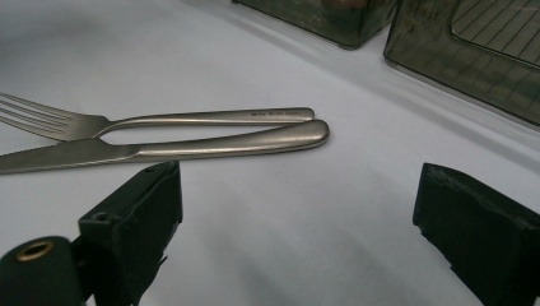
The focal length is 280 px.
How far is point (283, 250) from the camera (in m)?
0.120
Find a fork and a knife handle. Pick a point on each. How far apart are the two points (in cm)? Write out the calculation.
Fork: at (55, 124), depth ≈ 17.8 cm
Knife handle: at (301, 137), depth ≈ 15.4 cm
Difference across the image ≈ 15.7 cm
Depth difference = 17.8 - 15.4 = 2.4 cm
Total distance = √(difference across the image² + depth difference²) = √(15.7² + 2.4²) = 15.9 cm
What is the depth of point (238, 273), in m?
0.115
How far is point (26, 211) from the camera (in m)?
0.141
